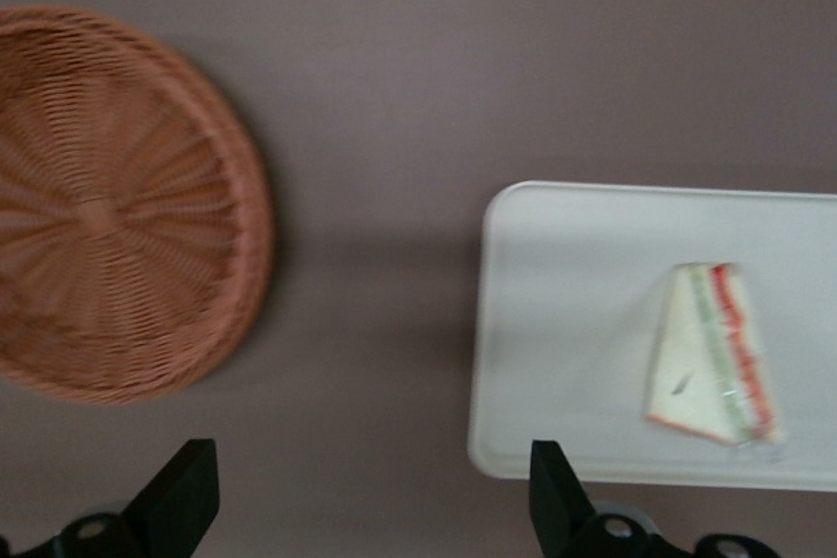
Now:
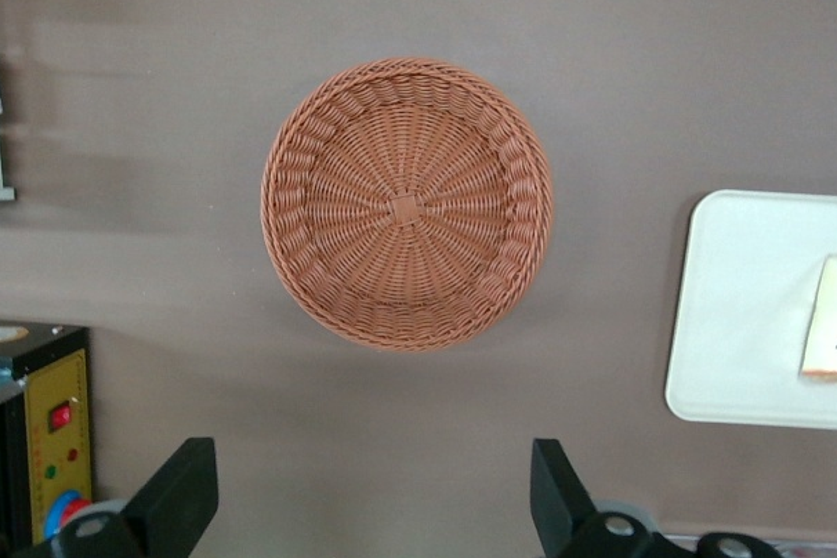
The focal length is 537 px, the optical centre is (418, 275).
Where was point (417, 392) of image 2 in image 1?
[162, 443]
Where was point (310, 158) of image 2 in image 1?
out of view
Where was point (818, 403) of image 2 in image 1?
[671, 453]
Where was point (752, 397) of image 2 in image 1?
[585, 446]
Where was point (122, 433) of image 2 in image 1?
out of view
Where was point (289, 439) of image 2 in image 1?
[14, 500]
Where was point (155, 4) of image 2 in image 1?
out of view
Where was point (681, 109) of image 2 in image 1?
[465, 70]
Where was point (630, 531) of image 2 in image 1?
on the gripper
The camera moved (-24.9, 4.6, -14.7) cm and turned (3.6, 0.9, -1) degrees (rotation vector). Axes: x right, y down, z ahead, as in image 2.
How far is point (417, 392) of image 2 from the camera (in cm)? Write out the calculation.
In image 1: (162, 443)
Lens distortion: small
With the camera's turn undone = (162, 443) rotated by (-3.6, -0.9, 1) degrees = (143, 478)
Shift in x = 143 − 417 = -274 px
Pixels from centre = 143 − 418 = -275 px
Depth = (focal length × move right − pixels from centre × move ahead) ÷ shift = (537 × (-24.9) − (-275) × (-14.7)) ÷ (-274) = (-13371.3 − 4042.5) ÷ (-274) = -17413.8 ÷ (-274) = 63.6 cm
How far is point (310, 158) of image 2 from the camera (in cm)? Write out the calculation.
In image 1: out of view, so can't triangulate
Depth ≈ 56.0 cm
